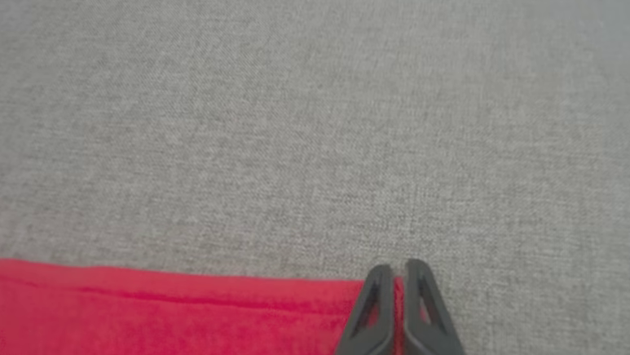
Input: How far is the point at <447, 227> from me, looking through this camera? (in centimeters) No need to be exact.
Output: Its depth is about 10 centimeters.
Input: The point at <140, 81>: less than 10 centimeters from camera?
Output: No
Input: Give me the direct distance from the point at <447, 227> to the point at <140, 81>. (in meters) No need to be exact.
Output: Approximately 0.12 meters.
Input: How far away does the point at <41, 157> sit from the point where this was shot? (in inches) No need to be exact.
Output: Its depth is about 6 inches.
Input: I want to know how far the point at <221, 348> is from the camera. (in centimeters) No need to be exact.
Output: About 10 centimeters from the camera.
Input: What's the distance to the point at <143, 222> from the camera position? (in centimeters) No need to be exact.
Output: Depth: 12 centimeters.
